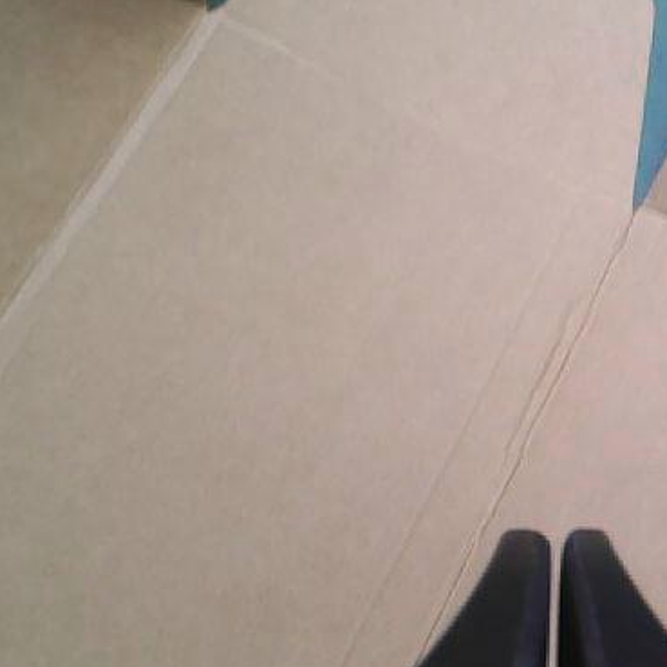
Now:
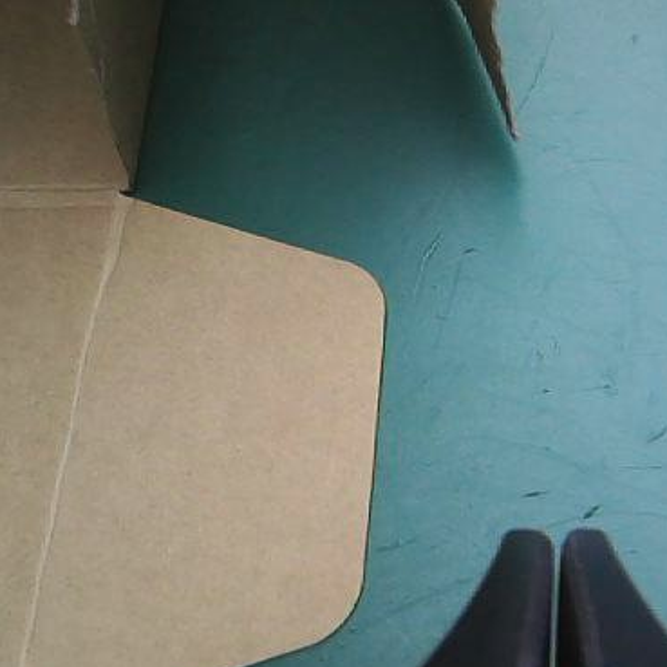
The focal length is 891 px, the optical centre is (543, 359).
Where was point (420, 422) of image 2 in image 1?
out of view
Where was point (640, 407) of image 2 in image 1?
out of view
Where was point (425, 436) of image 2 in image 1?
out of view
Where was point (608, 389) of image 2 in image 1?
out of view
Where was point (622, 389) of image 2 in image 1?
out of view
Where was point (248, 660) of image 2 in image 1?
out of view
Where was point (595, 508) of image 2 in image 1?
out of view
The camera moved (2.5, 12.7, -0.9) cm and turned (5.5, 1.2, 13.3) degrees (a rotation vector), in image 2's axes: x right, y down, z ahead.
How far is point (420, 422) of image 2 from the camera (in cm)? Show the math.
In image 1: out of view, so can't triangulate
Depth ≈ 28.8 cm
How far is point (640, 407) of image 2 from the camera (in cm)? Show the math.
In image 1: out of view, so can't triangulate
Depth ≈ 28.8 cm
